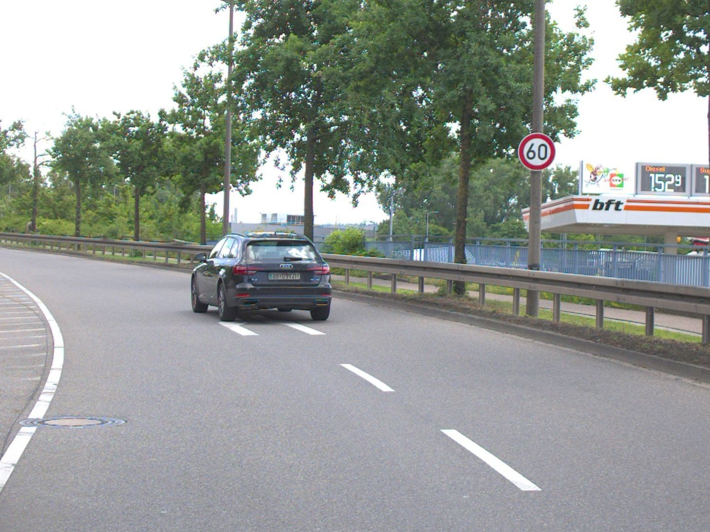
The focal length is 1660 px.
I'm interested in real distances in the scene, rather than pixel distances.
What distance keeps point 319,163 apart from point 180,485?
110ft

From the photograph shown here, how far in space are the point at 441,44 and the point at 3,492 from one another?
71.6 feet

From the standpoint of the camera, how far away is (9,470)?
444 inches

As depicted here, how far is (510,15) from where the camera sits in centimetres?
2977

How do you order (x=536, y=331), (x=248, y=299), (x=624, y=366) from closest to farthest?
(x=624, y=366)
(x=536, y=331)
(x=248, y=299)

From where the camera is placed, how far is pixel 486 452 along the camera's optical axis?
12.0 m

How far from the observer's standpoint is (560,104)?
31.9 metres

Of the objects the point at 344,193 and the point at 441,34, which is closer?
the point at 441,34

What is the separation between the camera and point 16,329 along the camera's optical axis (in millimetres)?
25564

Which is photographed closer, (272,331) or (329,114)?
(272,331)

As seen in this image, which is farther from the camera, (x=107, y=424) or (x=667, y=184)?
(x=667, y=184)

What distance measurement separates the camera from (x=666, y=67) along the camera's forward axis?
20.9 m

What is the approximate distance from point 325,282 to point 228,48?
1865 cm

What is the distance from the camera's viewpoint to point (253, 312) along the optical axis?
25944mm

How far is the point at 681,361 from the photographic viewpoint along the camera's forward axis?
59.5 feet

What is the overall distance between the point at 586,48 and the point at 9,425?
63.8 ft

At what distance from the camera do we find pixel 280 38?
142ft

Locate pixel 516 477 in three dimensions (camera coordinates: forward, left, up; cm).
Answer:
(1087, -105, -137)

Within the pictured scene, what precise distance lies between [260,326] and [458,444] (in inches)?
538

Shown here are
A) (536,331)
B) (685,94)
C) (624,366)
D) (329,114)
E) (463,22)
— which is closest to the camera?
(624,366)

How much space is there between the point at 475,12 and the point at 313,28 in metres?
12.8

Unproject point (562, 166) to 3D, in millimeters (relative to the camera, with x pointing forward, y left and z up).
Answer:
(26169, -3254, 1547)

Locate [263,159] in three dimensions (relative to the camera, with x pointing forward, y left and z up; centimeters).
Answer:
(5491, 301, 349)
